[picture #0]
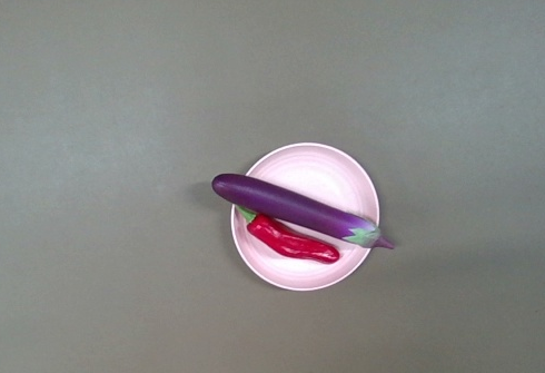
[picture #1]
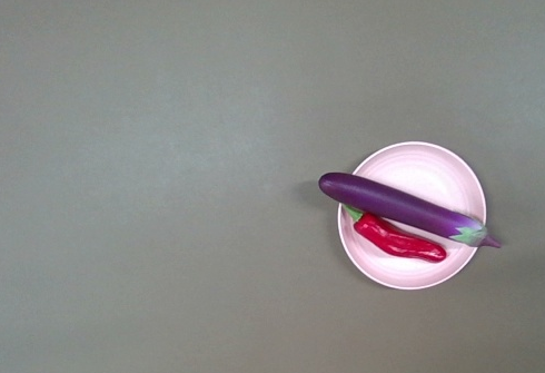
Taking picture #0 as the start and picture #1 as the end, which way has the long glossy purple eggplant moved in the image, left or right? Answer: right
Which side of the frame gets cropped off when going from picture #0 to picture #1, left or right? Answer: right
